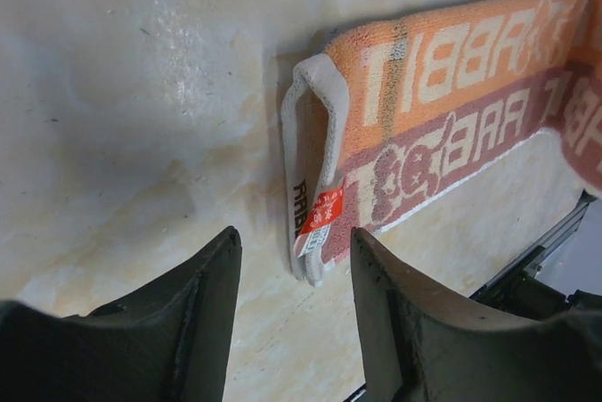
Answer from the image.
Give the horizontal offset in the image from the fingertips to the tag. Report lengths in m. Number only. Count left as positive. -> -0.014
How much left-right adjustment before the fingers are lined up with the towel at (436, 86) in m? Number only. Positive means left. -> -0.082
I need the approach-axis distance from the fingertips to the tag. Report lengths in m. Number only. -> 0.019
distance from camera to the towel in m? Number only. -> 0.222
